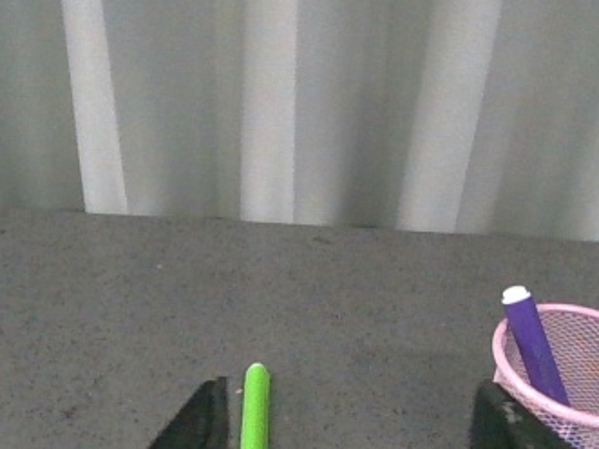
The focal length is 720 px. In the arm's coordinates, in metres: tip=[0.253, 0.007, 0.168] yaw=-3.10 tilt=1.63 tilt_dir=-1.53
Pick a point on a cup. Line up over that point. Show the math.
Cup: at (589, 395)
Going straight down, the gripper lands: below the picture
Error right in the picture ≈ 0.177 m
Error up in the picture ≈ 0.251 m
Picture right, in the arm's axes = (cos(yaw), sin(yaw)) = (cos(-3.10), sin(-3.10)) = (-0.999, -0.042)
Picture up, in the arm's axes = (-sin(yaw), cos(yaw)) = (0.042, -0.999)
Move = error right × picture right + error up × picture up = 0.177 × (-0.999, -0.042) + 0.251 × (0.042, -0.999) = (-0.166, -0.258) m
New position = tip + move = (0.253, 0.007) + (-0.166, -0.258) = (0.087, -0.251) m
Distance to move = √((-0.166)² + (-0.258)²) = 0.307 m
Lined up before the move (within 0.02 m)? 0.307 ≥ 0.02, so no
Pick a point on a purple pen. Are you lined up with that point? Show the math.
Purple pen: at (532, 350)
Going straight down, the gripper lands: below the picture
Error right in the picture ≈ 0.127 m
Error up in the picture ≈ 0.226 m
Picture right, in the arm's axes = (cos(yaw), sin(yaw)) = (cos(-3.10), sin(-3.10)) = (-0.999, -0.042)
Picture up, in the arm's axes = (-sin(yaw), cos(yaw)) = (0.042, -0.999)
Move = error right × picture right + error up × picture up = 0.127 × (-0.999, -0.042) + 0.226 × (0.042, -0.999) = (-0.117, -0.231) m
New position = tip + move = (0.253, 0.007) + (-0.117, -0.231) = (0.136, -0.224) m
Distance to move = √((-0.117)² + (-0.231)²) = 0.259 m
Lined up (within 0.02 m)? 0.259 ≥ 0.02, so no
